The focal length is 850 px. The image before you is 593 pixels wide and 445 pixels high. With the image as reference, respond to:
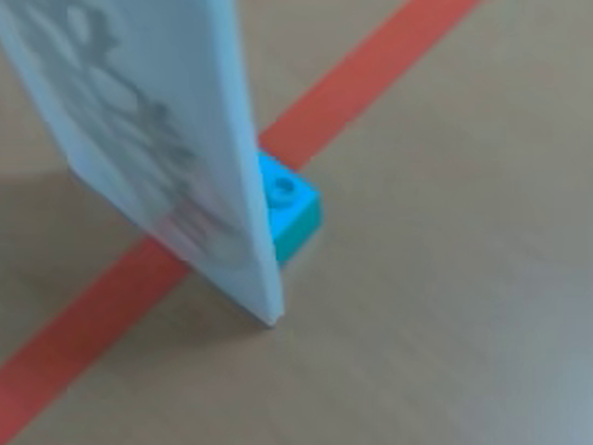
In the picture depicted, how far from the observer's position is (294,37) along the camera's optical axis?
12.36 inches

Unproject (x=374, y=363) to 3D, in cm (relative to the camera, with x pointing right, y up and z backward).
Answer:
(2.4, -4.2, -25.5)

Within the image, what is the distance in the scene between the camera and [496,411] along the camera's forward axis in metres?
0.244

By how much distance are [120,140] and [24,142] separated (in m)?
0.097

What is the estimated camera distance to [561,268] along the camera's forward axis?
261mm

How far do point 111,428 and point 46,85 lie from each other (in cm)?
10.1

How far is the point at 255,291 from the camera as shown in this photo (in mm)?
246

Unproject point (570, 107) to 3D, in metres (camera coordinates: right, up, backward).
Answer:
(0.094, 0.040, -0.287)

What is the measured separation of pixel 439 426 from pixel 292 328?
54 millimetres

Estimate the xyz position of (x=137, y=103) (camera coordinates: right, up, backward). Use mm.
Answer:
(-35, 26, -191)

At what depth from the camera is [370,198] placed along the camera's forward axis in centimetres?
28.0

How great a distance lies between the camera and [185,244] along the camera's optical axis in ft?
0.848

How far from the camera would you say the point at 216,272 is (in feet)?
0.847

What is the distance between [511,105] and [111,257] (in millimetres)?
144

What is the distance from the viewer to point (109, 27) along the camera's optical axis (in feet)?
0.548

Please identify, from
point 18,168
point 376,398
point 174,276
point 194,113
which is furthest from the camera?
point 18,168

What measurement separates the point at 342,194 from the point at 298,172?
0.67 inches

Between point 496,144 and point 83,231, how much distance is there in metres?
0.141

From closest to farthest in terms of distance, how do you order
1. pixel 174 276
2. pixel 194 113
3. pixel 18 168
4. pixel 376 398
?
pixel 194 113, pixel 376 398, pixel 174 276, pixel 18 168

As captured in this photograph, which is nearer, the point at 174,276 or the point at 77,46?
the point at 77,46

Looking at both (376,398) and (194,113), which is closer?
(194,113)

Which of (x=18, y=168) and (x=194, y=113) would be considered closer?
(x=194, y=113)

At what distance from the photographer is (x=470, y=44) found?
304 mm
